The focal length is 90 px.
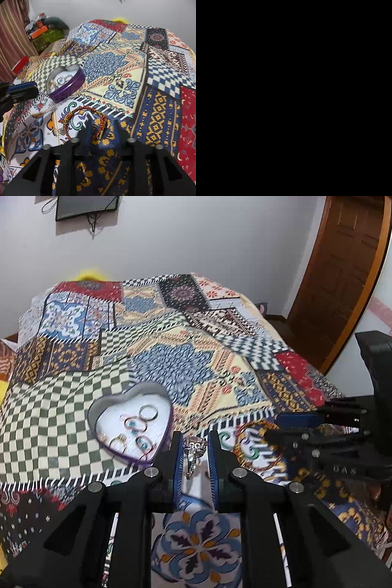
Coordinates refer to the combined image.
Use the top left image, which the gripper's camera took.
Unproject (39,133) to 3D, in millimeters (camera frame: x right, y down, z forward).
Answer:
(-105, 62, 131)

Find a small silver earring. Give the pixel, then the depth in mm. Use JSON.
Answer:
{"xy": [60, 131], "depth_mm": 131}

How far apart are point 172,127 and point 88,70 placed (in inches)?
8.90

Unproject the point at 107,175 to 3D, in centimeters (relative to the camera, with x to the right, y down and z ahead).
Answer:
(1.0, 8.9, 7.8)

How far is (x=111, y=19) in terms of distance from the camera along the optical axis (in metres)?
0.929

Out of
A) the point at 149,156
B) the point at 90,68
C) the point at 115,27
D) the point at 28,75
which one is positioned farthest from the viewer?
the point at 28,75

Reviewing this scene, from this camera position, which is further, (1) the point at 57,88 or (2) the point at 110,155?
(1) the point at 57,88

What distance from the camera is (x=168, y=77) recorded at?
162 millimetres

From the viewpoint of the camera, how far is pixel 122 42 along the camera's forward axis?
0.384m

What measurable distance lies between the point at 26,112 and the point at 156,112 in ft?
1.031

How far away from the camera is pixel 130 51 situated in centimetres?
23.4

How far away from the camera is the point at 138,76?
0.520 feet

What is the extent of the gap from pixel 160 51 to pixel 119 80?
0.341m

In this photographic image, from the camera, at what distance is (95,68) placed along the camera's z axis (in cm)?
23.0

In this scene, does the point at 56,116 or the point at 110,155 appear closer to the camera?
the point at 110,155

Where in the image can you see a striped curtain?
(6, 37)

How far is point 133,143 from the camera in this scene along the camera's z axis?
6.9 centimetres

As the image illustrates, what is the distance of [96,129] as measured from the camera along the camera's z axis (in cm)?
12.5

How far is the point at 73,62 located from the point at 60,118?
204mm
